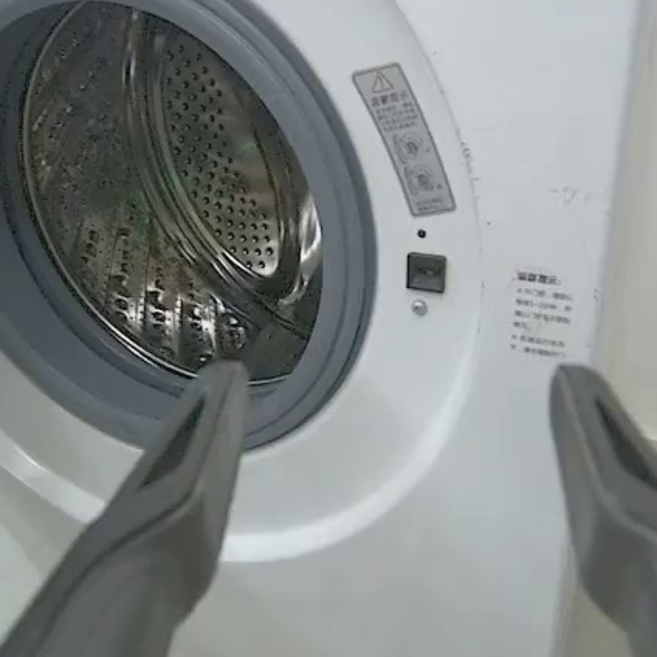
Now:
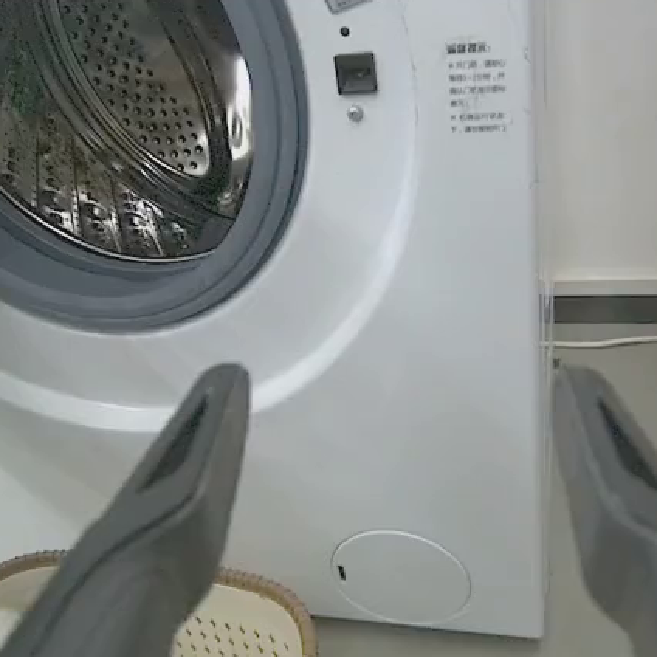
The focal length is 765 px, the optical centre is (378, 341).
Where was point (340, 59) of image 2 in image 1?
[413, 257]
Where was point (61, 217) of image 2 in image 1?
[126, 321]
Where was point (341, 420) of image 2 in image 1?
[358, 585]
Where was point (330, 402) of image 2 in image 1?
[350, 565]
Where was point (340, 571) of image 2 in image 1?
out of view
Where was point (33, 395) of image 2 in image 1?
[65, 493]
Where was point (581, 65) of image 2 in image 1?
out of view
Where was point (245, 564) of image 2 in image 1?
out of view
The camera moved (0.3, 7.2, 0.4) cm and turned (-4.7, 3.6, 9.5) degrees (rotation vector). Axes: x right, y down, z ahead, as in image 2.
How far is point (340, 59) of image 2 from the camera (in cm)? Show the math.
Same point in image 1: (413, 257)
Lens distortion: small
With the camera's turn undone = (413, 257) rotated by (4.7, -3.6, -9.5) degrees = (345, 192)
Parallax in y = 192 − 59 = 133 px
Pixels from centre = 192 − 341 = -149 px
Depth = (focal length × move down − pixels from centre × move ahead) / parallax = (765 × 7.2 − (-149) × 0.4) / 133 = (5508 − (-59.6)) / 133 = 5567.6 / 133 = 41.9 cm
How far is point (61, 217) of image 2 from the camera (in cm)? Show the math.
Same point in image 1: (126, 321)
Lens distortion: small
With the camera's turn undone = (126, 321) rotated by (4.7, -3.6, -9.5) degrees = (66, 304)
Parallax in y = 304 − 217 = 87 px
Pixels from centre = 304 − 341 = -37 px
Depth = (focal length × move down − pixels from centre × move ahead) / parallax = (765 × 7.2 − (-37) × 0.4) / 87 = (5508 − (-14.8)) / 87 = 5522.8 / 87 = 63.5 cm
